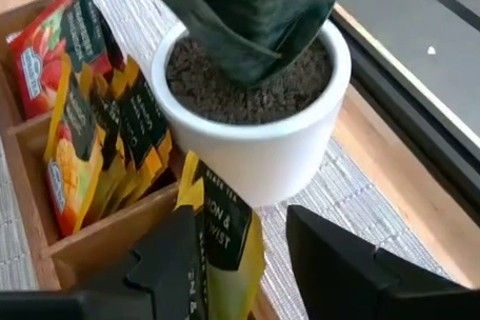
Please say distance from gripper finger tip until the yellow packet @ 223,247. I estimate 0.5 inches.
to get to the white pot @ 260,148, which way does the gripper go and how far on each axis Looks like 0.3 inches to the right, 0.4 inches up and 1.5 inches forward.
